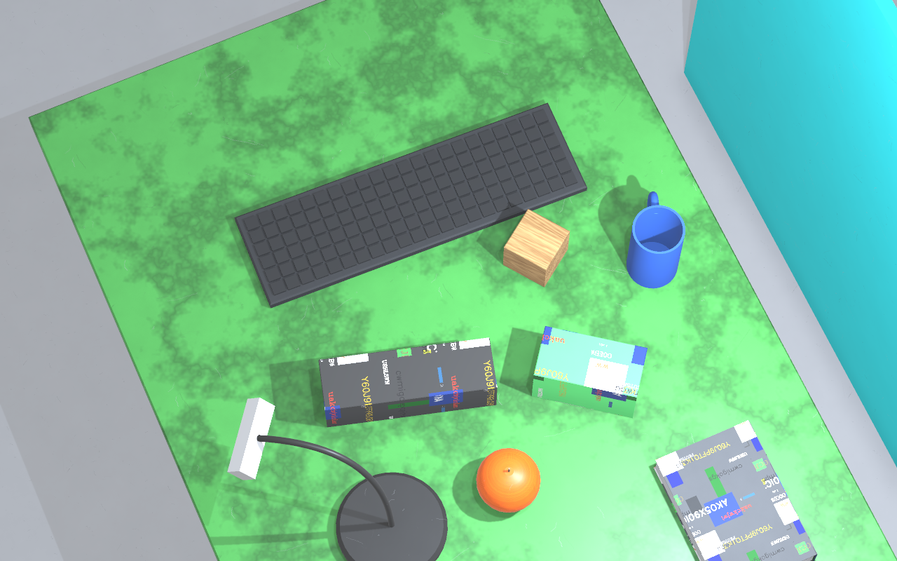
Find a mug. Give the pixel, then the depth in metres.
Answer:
[655,245], 3.243 metres

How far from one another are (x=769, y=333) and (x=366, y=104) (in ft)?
1.976

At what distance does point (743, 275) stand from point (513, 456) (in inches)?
15.87

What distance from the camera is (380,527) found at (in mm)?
3088

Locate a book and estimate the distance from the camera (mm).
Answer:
(733, 500), 3088 mm

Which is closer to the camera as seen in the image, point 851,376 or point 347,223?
point 347,223

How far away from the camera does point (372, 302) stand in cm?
321.8

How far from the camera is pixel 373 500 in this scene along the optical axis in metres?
3.101

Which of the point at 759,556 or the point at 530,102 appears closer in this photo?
the point at 759,556

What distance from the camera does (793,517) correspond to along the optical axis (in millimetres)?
3080

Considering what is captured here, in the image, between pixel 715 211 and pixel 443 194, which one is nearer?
pixel 443 194

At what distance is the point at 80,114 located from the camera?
3.317 metres

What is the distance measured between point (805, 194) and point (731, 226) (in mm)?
272

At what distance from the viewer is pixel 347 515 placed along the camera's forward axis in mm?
3094

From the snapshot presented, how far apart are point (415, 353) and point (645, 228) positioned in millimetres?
336

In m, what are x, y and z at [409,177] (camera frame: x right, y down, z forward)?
(-0.050, -0.133, 3.265)

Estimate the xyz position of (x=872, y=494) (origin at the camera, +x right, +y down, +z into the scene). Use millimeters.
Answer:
(646, 326, 3876)

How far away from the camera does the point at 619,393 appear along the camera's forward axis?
3089mm

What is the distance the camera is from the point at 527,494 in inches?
120.60
